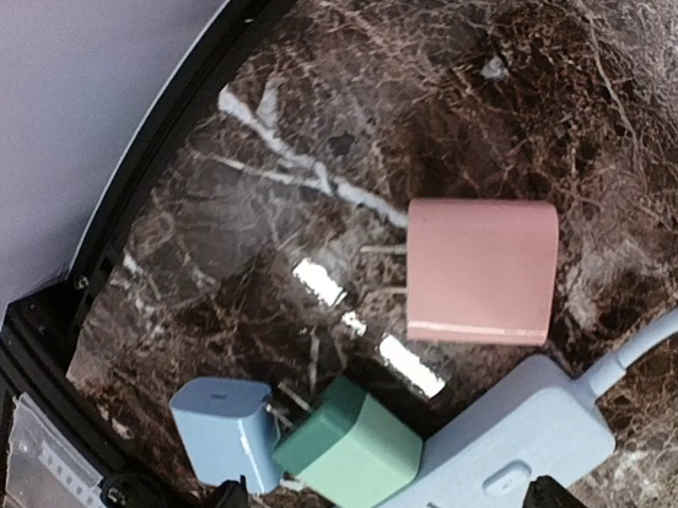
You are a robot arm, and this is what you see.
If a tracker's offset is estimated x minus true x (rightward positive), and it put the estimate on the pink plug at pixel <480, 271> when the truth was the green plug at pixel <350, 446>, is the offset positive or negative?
positive
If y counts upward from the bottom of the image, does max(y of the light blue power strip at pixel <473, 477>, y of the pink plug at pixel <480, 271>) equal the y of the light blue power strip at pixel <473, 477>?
no
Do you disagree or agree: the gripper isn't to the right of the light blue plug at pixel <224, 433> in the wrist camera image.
disagree
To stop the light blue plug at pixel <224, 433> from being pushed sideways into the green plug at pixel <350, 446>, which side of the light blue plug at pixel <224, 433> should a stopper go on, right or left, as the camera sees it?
right
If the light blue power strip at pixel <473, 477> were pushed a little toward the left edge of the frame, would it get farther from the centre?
no
